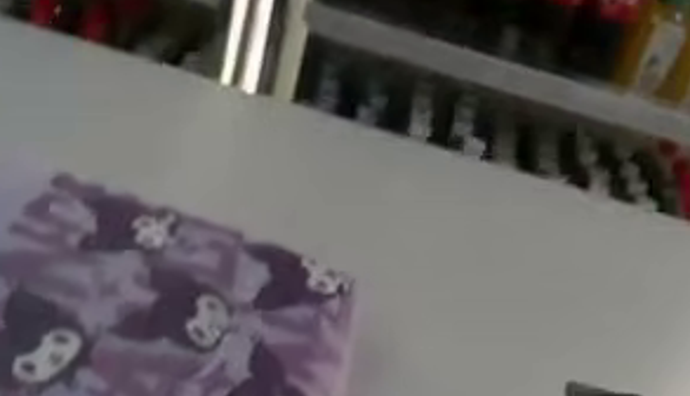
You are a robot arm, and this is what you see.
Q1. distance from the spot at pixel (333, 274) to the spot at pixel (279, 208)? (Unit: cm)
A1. 9.0 cm

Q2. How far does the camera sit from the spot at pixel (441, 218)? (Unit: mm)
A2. 477 mm

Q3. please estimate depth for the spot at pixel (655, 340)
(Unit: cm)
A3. 41.7 cm

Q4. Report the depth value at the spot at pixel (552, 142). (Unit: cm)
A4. 126.6 cm

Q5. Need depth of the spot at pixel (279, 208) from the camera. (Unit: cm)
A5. 43.8 cm

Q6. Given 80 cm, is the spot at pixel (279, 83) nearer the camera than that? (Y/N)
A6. N

